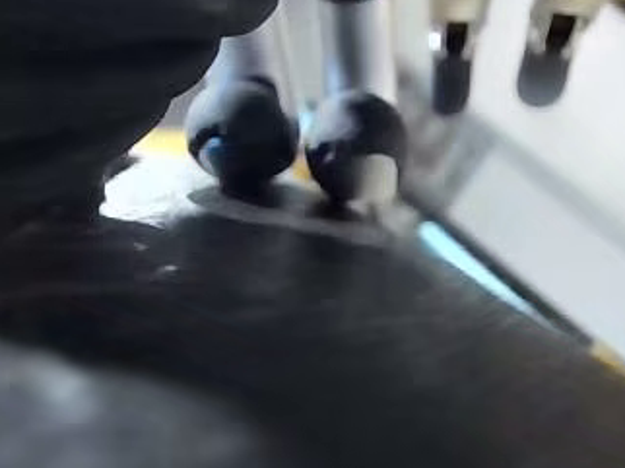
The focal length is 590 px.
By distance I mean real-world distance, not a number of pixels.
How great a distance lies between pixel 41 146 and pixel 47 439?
0.035 m

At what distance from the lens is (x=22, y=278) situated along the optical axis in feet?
0.286

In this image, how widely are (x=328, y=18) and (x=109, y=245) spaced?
6.1 centimetres

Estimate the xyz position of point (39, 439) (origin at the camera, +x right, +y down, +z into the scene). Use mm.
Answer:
(-29, 22, 70)

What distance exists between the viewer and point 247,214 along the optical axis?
0.108 meters

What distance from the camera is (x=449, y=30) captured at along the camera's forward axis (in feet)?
0.529

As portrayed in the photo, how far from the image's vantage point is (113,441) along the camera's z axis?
2.77 inches

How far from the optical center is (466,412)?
0.085 metres

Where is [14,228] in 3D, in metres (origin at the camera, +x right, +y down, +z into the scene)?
(-0.043, -0.001, 0.092)

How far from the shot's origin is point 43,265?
8.9 centimetres

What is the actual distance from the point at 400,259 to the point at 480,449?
0.043 metres

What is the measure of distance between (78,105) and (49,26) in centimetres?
1.1

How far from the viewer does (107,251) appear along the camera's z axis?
0.321 ft

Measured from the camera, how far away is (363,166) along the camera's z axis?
0.393 feet

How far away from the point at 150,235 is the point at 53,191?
0.017m

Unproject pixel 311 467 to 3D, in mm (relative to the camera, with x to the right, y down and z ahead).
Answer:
(0, 28, 75)

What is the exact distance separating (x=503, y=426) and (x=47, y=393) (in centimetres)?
5.8

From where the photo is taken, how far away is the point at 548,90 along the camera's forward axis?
0.179 metres
